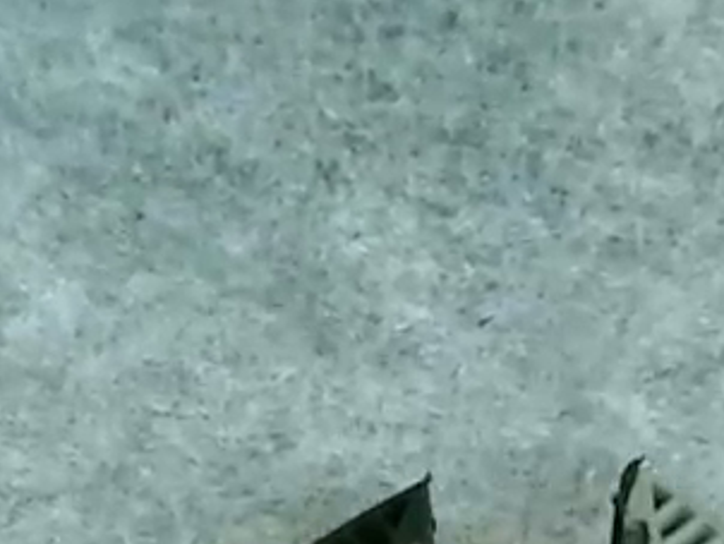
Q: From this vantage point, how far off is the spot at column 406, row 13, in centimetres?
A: Estimated at 11.0 centimetres.
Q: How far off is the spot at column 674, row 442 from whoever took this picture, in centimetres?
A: Maybe 13.1 centimetres.
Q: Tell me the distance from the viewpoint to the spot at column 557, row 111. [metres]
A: It's about 0.113 metres away.
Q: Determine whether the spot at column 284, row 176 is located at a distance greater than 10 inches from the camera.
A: no
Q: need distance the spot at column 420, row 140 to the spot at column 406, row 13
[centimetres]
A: About 1.3 centimetres.
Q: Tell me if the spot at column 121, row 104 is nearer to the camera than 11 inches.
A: yes
